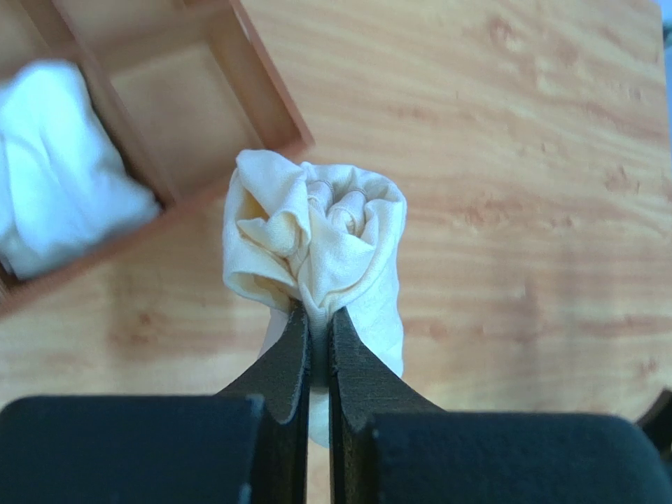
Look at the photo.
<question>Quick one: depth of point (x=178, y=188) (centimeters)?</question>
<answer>26.5</answer>
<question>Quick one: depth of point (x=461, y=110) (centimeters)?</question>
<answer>41.1</answer>
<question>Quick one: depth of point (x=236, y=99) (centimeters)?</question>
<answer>29.0</answer>
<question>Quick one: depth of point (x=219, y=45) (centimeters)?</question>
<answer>27.7</answer>
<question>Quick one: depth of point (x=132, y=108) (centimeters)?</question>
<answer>25.5</answer>
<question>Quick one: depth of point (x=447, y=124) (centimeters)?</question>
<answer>40.0</answer>
